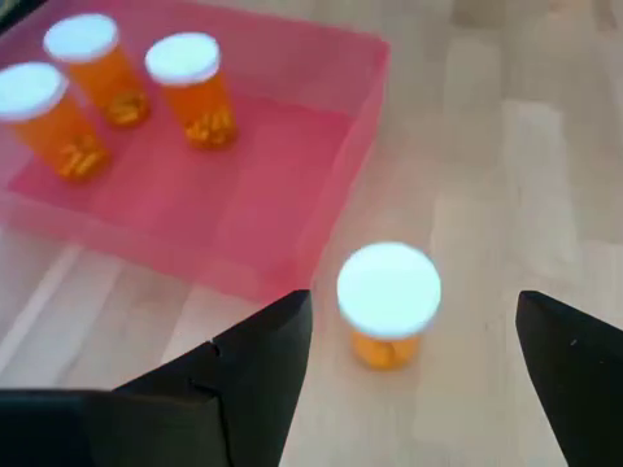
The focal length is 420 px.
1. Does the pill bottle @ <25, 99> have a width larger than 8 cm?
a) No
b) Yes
a) No
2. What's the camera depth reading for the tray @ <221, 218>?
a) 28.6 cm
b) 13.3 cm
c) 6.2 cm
a) 28.6 cm
